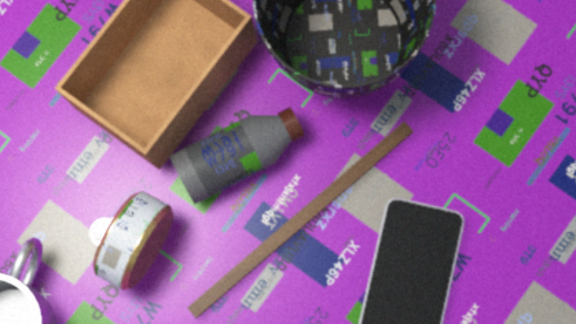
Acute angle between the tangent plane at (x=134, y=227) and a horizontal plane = 13°
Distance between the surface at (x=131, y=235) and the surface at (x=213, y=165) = 10.0 centimetres
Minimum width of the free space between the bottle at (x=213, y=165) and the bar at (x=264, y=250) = 4.8 centimetres
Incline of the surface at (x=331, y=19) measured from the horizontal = 0°
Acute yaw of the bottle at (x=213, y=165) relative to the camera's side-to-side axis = 27°
